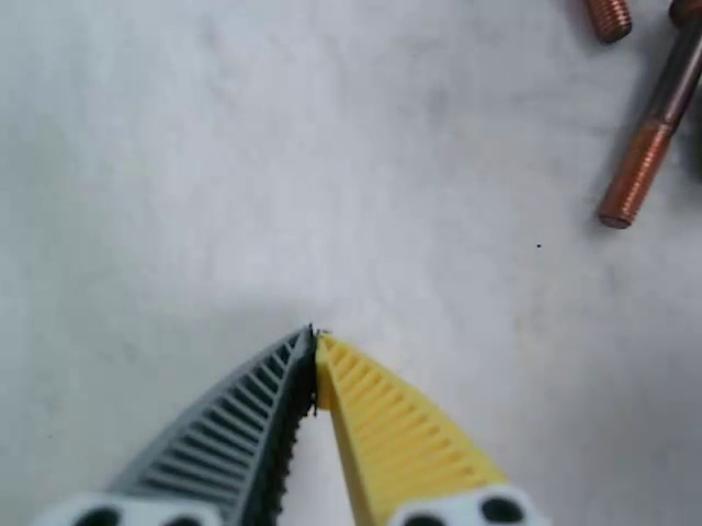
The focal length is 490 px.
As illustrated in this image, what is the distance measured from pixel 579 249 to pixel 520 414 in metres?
0.050

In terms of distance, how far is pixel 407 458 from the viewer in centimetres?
8.7

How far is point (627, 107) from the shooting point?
5.76 inches

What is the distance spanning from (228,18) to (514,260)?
0.117 meters

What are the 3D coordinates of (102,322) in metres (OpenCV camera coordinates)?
(-0.074, 0.018, 0.148)

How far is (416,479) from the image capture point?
83mm

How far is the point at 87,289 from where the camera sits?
0.150 meters

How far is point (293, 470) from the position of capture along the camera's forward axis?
0.456 feet

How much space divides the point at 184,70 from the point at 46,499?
0.134m

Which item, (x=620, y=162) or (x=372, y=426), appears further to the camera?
(x=620, y=162)

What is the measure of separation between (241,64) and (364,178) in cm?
5.4

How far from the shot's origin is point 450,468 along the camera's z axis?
0.085 meters

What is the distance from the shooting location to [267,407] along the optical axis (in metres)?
0.099

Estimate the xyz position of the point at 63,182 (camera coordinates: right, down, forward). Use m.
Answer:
(-0.090, -0.025, 0.155)

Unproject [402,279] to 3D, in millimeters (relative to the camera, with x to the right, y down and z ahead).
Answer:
(14, 5, 144)

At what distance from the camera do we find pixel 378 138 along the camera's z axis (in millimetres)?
150

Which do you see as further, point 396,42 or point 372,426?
point 396,42

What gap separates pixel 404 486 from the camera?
0.268 ft

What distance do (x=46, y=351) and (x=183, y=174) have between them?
0.066m

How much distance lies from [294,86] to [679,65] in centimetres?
11.0
